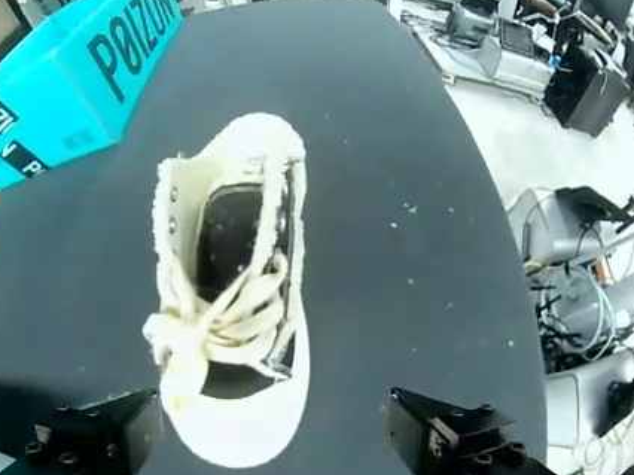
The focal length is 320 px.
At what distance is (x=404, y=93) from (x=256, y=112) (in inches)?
6.90

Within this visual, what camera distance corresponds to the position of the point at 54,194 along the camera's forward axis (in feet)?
0.954

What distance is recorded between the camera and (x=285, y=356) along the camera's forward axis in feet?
0.519

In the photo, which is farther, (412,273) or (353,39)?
(353,39)

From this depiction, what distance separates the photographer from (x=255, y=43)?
0.412 meters

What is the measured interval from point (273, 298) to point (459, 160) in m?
0.248

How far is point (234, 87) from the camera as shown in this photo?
1.161 ft

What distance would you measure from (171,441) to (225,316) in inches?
5.06

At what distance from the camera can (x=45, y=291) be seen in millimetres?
230

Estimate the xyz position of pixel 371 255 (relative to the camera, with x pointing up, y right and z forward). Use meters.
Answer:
(-0.013, 0.042, 0.244)

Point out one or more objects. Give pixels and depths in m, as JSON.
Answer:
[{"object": "shoe", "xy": [235, 294], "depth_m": 0.142}]

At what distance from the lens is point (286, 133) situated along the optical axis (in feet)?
0.810

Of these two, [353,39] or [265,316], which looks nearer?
[265,316]

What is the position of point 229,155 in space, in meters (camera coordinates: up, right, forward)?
(0.067, -0.068, 0.241)

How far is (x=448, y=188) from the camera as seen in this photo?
277 millimetres

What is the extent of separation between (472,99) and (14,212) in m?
1.940

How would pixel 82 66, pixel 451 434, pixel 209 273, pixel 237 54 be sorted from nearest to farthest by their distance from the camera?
pixel 451 434 < pixel 209 273 < pixel 82 66 < pixel 237 54

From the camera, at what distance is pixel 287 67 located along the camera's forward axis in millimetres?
371
